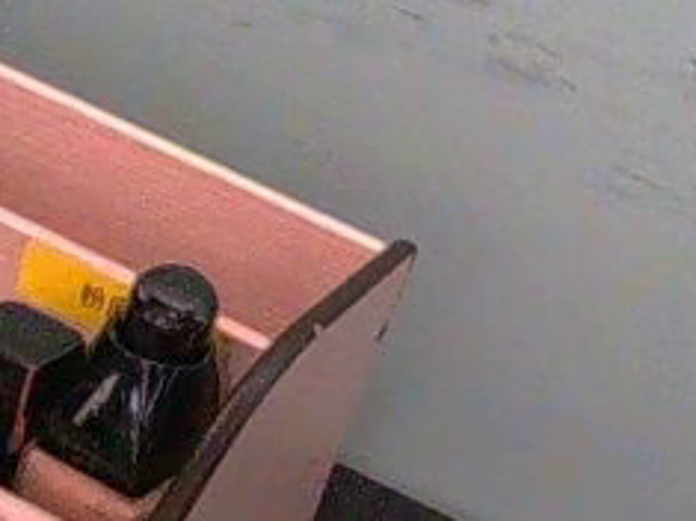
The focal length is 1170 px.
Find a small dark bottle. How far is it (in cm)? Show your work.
Position in the image: (134, 415)
Edge pixels: (88, 474), (214, 295)
Size in pixels = √((214 - 88)² + (474 - 295)²) = 219 px
True size ≈ 4.1 cm
Depth = focal length × true size / size in pixels = 1170 × 4.1 / 219 = 21.9 cm
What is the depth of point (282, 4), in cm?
40.7
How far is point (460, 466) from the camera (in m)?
0.451
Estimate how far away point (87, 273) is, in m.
0.254
